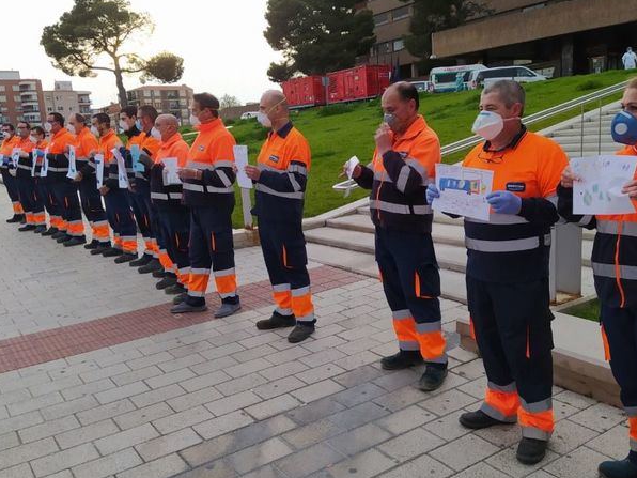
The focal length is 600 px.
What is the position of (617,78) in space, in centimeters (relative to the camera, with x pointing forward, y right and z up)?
(1822, 926, 497)

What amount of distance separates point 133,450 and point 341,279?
13.0 feet

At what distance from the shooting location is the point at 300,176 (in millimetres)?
5227

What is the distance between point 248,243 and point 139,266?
5.82ft

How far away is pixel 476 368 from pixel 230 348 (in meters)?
2.16

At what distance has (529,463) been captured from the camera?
10.6 ft

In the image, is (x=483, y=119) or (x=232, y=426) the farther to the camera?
(x=232, y=426)

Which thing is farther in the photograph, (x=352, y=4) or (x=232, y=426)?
(x=352, y=4)

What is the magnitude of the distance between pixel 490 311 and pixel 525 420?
25.4 inches

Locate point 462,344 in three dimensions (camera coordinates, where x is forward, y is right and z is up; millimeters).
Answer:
(4918, 1195, -879)

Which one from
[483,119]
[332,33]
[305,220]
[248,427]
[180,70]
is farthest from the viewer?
[180,70]

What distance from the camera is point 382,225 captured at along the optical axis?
421 cm

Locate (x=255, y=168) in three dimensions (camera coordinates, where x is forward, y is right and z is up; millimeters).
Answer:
(5214, -545, 616)

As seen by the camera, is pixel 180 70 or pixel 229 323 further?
pixel 180 70

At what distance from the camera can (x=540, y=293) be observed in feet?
10.5

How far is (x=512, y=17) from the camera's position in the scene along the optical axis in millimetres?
40213

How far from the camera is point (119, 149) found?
848 cm

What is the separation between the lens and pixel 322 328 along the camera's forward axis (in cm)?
567

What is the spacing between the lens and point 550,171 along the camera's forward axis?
304 centimetres

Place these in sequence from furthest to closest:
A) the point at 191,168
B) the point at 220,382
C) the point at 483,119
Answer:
1. the point at 191,168
2. the point at 220,382
3. the point at 483,119

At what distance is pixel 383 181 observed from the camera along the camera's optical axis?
4.17m

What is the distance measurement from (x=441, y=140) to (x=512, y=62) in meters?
36.7

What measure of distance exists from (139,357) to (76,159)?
5.68 meters
